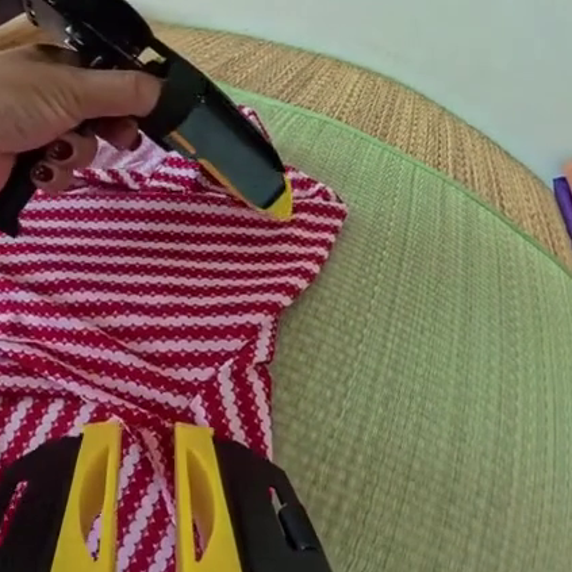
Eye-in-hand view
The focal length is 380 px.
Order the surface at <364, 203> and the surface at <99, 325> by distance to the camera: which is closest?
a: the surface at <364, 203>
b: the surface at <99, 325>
b: the surface at <99, 325>

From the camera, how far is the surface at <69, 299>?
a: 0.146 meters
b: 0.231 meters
b: 0.231 meters

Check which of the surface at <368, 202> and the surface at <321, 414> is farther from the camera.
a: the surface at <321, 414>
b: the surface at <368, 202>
b: the surface at <368, 202>

